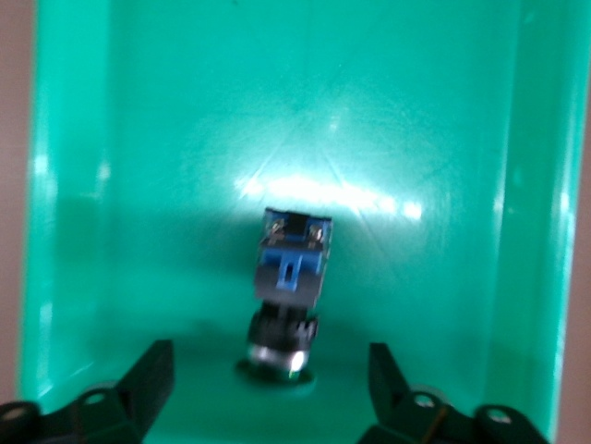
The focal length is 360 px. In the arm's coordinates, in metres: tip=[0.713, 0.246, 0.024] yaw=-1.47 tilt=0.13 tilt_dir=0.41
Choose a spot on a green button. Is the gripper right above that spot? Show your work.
Green button: at (291, 296)
Where the gripper would land: (274, 353)
Error right in the picture ~ 0.008 m
Error up in the picture ~ 0.028 m
Picture right, in the arm's axes = (cos(yaw), sin(yaw)) = (cos(-1.47), sin(-1.47)) = (0.101, -0.995)
Picture up, in the arm's axes = (-sin(yaw), cos(yaw)) = (0.995, 0.101)
Move = error right * picture right + error up * picture up = 0.008 * (0.101, -0.995) + 0.028 * (0.995, 0.101) = (0.029, -0.005) m
Goal = tip + move = (0.713, 0.246) + (0.029, -0.005) = (0.742, 0.241) m
Length of the move = sqrt(0.029**2 + (-0.005)**2) = 0.029 m
Lined up (within 0.02 m)? 0.029 >= 0.02, so no
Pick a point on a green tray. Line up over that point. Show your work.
Green tray: at (166, 140)
Where the gripper would land: (274, 353)
Error right in the picture ~ -0.059 m
Error up in the picture ~ 0.104 m
Picture right, in the arm's axes = (cos(yaw), sin(yaw)) = (cos(-1.47), sin(-1.47)) = (0.101, -0.995)
Picture up, in the arm's axes = (-sin(yaw), cos(yaw)) = (0.995, 0.101)
Move = error right * picture right + error up * picture up = -0.059 * (0.101, -0.995) + 0.104 * (0.995, 0.101) = (0.098, 0.069) m
Goal = tip + move = (0.713, 0.246) + (0.098, 0.069) = (0.811, 0.315) m
Length of the move = sqrt(0.098**2 + 0.069**2) = 0.120 m
Lined up before moving (within 0.02 m)? 0.120 >= 0.02, so no
